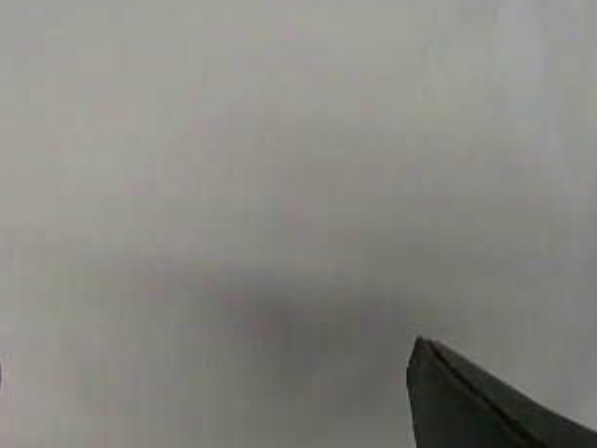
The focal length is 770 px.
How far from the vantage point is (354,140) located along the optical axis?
0.256 meters

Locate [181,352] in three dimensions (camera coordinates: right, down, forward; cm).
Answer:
(-4.3, 4.8, 28.1)

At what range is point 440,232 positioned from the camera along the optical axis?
0.857 ft

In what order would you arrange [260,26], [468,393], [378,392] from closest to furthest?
[468,393], [260,26], [378,392]

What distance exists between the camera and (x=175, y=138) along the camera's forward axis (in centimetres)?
26.0

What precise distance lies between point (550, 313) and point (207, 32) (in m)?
0.147

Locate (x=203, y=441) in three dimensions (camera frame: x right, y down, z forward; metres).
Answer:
(-0.037, 0.083, 0.289)

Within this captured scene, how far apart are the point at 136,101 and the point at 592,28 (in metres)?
0.144

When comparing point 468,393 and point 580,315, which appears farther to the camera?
point 580,315

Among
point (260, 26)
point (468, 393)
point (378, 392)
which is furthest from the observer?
point (378, 392)

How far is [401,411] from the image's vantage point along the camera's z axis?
279mm

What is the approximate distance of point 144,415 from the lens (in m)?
0.289

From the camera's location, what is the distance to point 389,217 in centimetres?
26.1

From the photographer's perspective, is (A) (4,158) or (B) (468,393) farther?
(A) (4,158)

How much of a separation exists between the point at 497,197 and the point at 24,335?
0.179m

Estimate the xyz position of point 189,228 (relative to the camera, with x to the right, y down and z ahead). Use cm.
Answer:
(-3.8, 0.2, 26.8)

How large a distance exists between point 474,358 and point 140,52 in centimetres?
15.4

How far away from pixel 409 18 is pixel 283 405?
0.141m

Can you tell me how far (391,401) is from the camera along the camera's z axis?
0.278 m

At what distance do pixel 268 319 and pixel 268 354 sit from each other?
0.045ft

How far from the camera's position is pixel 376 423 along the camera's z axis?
0.921 ft

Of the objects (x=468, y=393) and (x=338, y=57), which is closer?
(x=468, y=393)

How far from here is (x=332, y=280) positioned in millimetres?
268
